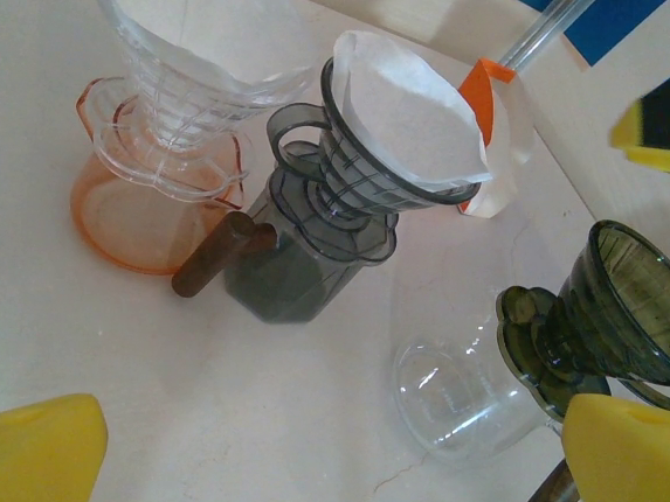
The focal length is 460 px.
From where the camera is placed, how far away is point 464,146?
25.9cm

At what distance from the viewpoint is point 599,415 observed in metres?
0.083

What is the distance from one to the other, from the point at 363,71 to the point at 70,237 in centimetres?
21.2

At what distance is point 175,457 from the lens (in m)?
0.258

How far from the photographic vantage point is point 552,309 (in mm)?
286

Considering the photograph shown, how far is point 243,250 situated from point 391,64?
0.137m

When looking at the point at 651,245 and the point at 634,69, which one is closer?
the point at 651,245

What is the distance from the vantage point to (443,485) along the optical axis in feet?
1.114

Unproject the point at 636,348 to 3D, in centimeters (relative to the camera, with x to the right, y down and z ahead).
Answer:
(14.7, 4.8, 22.5)

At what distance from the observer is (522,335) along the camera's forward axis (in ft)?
0.961

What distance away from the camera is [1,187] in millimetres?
288

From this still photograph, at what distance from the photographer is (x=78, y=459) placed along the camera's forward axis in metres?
0.085

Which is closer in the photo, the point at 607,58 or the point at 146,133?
the point at 146,133

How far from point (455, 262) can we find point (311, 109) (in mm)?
323

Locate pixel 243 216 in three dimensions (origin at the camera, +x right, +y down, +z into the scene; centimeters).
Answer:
(-5.1, -1.9, 25.7)

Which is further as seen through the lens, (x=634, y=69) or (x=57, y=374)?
(x=634, y=69)

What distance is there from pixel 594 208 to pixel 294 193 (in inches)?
28.84

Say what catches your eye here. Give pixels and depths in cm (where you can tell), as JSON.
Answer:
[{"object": "grey dripper", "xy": [326, 213], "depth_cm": 28.1}, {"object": "clear glass server", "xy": [455, 399]}]
